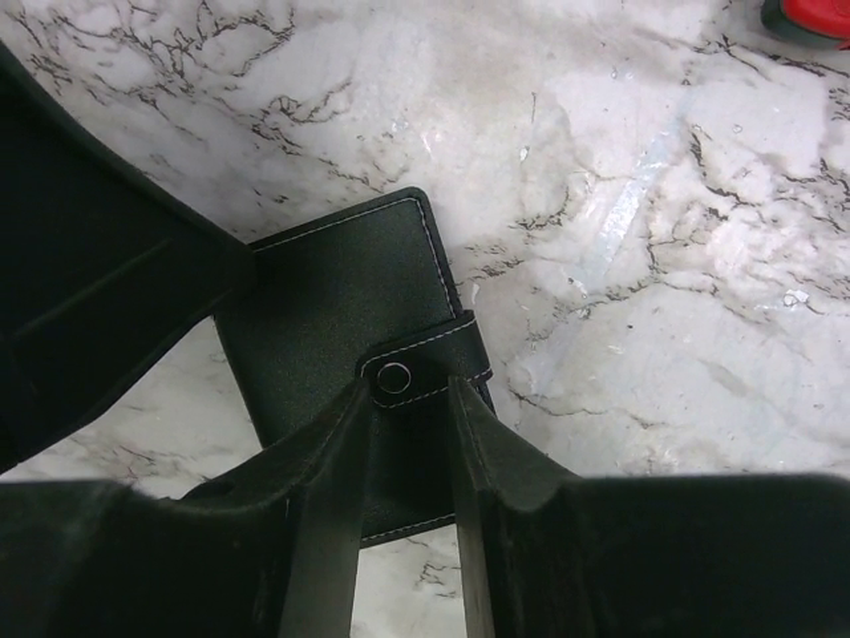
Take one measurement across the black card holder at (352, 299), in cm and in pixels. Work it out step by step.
Actual span: about 10.4 cm
Edges: (307, 225), (426, 530)
Span in the image = sqrt((426 - 307)^2 + (530 - 225)^2) = 327 px
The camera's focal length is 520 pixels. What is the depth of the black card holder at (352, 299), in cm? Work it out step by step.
Distance = focal length * actual span / span in the image = 520 * 10.4 / 327 = 16.5 cm
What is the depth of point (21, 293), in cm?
10.0
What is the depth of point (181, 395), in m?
0.19
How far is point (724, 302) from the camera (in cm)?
16.8
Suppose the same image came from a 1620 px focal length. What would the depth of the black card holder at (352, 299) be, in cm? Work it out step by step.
Distance = focal length * actual span / span in the image = 1620 * 10.4 / 327 = 51.5 cm
